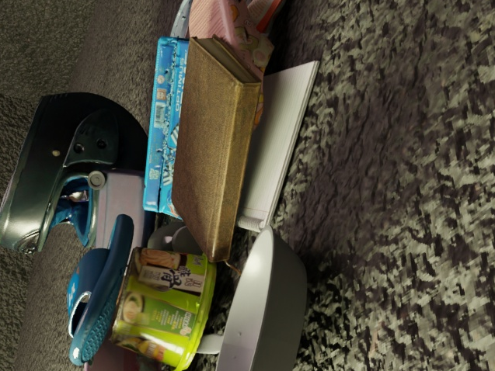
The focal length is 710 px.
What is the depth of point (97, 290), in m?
0.776
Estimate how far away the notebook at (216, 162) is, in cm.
77.6
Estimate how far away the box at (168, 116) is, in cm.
100.4
